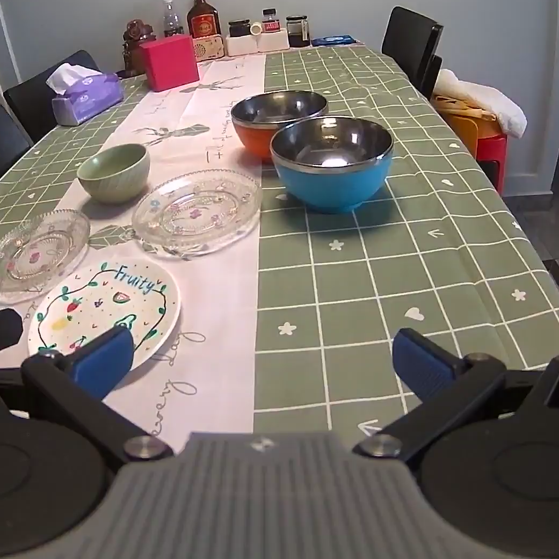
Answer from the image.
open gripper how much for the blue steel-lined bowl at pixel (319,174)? 11.2 centimetres
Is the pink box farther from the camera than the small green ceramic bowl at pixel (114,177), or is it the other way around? The pink box
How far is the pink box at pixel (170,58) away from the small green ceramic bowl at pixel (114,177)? 57.5 centimetres
